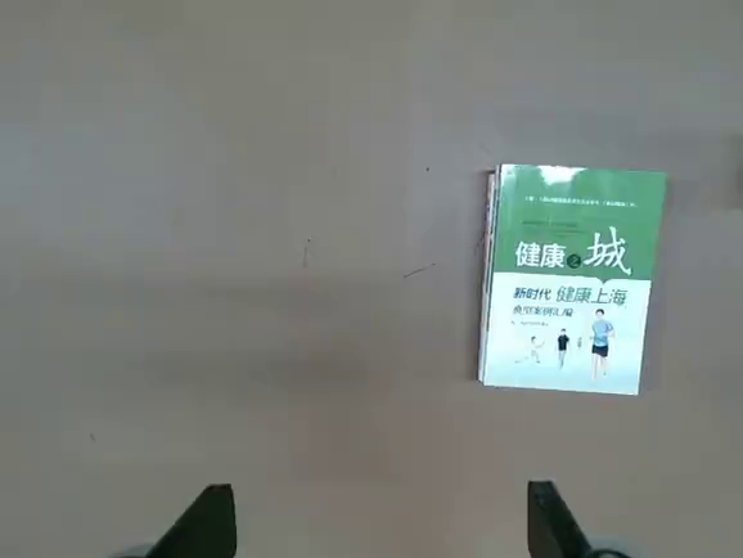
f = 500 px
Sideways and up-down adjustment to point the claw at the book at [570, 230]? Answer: right by 17.3 centimeters, up by 9.5 centimeters
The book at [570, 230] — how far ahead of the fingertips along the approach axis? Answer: around 38.4 centimeters
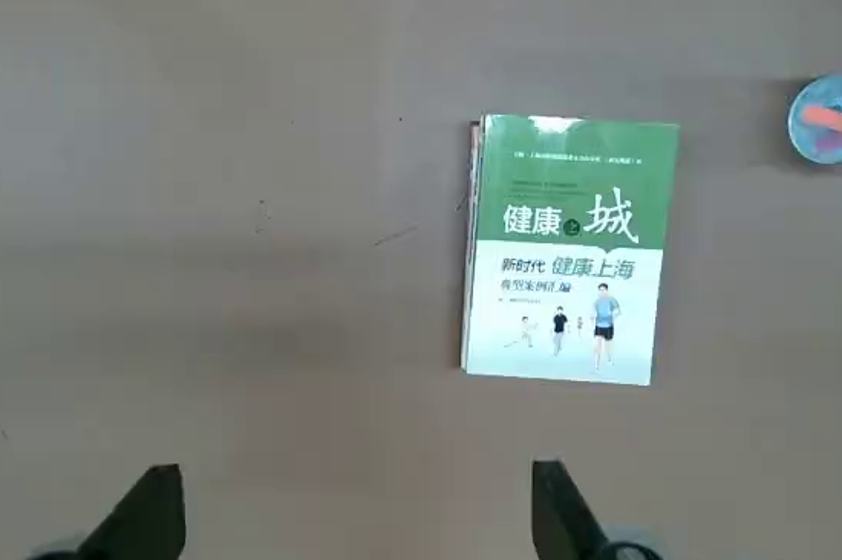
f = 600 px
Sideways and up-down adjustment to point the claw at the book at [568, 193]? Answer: right by 16.3 centimeters, up by 6.8 centimeters
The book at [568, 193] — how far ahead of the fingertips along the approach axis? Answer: around 38.9 centimeters
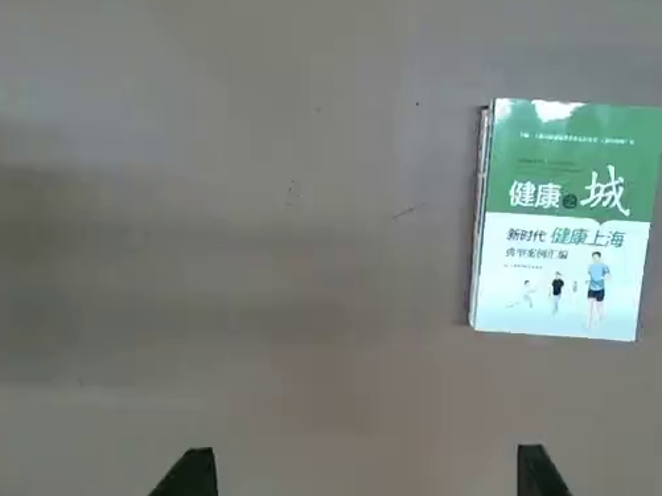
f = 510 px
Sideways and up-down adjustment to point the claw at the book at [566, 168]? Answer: right by 17.5 centimeters, up by 11.4 centimeters
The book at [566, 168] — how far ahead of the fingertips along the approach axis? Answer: around 37.6 centimeters
